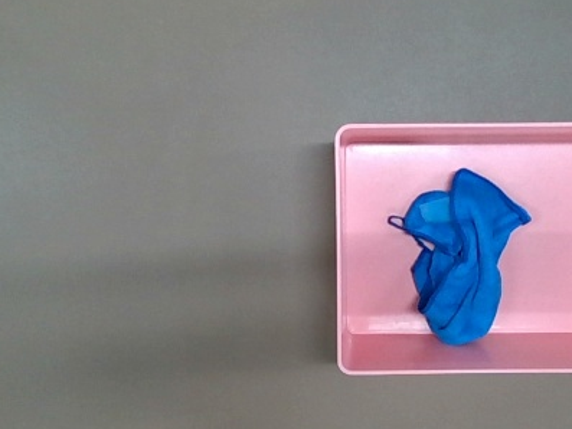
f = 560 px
**Question:** Please report the distance between the lens and the point at (417,173).
**Answer:** 606 millimeters

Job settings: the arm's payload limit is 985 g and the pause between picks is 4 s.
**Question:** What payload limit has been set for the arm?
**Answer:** The arm's payload limit is set to 985 g.

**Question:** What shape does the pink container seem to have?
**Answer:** It looks rectangular with rounded corners, though its right side is cut off by the edge of the photo.

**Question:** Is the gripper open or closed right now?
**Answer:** Can't tell, no gripper visible

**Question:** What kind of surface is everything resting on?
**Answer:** It is a plain, smooth-looking grey surface.

**Question:** Can you tell how far the point at (257,32) is from the camera?
**Answer:** 607 millimeters

